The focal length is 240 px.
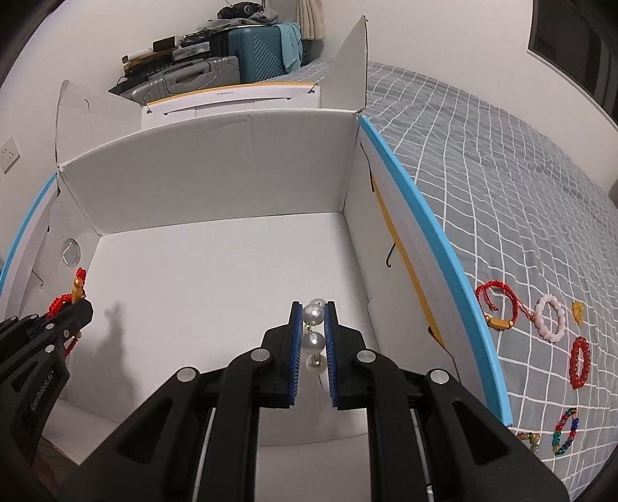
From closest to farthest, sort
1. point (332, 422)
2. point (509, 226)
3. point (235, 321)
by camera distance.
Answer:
1. point (332, 422)
2. point (235, 321)
3. point (509, 226)

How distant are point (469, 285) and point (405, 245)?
0.048 meters

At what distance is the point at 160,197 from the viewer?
208 millimetres

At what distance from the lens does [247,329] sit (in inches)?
7.13

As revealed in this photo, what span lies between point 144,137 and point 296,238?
183 millimetres

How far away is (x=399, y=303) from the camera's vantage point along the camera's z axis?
0.463 ft

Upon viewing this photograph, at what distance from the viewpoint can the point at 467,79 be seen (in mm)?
675

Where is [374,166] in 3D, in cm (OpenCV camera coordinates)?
(4.2, -6.1, 15.9)

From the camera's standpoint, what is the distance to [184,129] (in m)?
0.161

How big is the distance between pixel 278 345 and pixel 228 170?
0.175 metres

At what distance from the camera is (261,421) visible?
13.7 centimetres

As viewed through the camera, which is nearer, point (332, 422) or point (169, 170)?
point (332, 422)

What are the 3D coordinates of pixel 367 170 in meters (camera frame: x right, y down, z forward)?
(0.040, -0.063, 0.174)

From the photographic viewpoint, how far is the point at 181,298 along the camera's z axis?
0.628ft

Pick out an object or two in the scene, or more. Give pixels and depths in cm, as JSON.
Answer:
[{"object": "bed", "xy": [502, 185], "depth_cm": 39.0}]

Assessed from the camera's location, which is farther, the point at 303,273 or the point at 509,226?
the point at 509,226

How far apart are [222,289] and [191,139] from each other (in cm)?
13.7

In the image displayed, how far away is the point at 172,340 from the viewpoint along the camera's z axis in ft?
0.547
